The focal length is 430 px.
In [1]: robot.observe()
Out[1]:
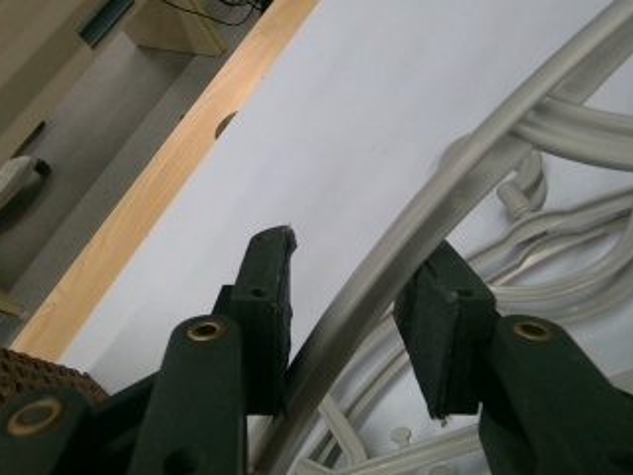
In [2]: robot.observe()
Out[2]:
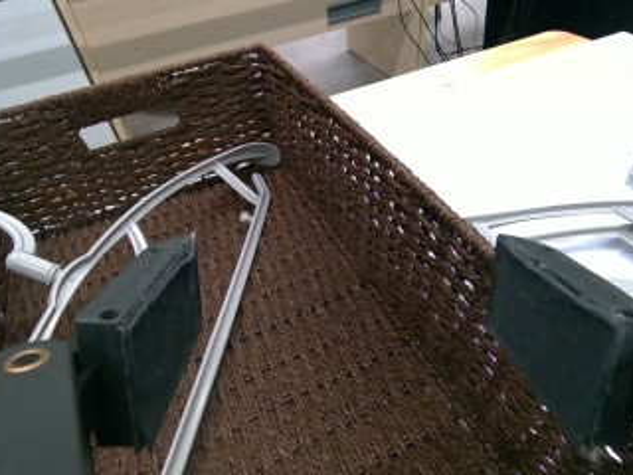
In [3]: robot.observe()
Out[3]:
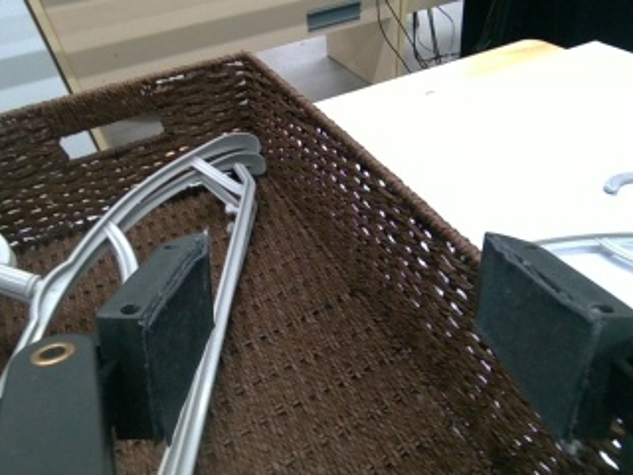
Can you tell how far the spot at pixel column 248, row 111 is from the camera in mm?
384 millimeters

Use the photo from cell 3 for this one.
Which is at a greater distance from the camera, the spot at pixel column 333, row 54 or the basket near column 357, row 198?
The spot at pixel column 333, row 54

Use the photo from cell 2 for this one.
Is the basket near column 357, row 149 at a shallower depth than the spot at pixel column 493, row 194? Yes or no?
Yes

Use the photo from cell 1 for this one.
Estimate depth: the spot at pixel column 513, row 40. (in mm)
348 millimeters

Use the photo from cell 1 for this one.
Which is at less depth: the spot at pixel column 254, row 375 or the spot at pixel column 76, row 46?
The spot at pixel column 254, row 375

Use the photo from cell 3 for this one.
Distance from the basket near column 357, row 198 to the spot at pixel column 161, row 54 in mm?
1281 millimeters

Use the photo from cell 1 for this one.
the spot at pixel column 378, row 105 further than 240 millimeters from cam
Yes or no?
Yes

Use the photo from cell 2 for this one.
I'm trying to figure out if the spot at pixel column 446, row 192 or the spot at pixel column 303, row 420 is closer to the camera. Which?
The spot at pixel column 303, row 420

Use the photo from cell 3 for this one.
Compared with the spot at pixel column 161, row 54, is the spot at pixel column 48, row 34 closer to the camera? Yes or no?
Yes

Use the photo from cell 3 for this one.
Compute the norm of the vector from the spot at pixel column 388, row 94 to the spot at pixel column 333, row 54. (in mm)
1619 millimeters

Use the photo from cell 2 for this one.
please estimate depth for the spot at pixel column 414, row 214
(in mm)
216 millimeters

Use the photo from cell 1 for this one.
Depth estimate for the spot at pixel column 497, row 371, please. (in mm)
70 millimeters

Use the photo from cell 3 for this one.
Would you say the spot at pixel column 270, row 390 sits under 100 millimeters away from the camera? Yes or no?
No

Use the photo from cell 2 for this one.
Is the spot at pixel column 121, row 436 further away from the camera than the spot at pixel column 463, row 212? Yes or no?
No

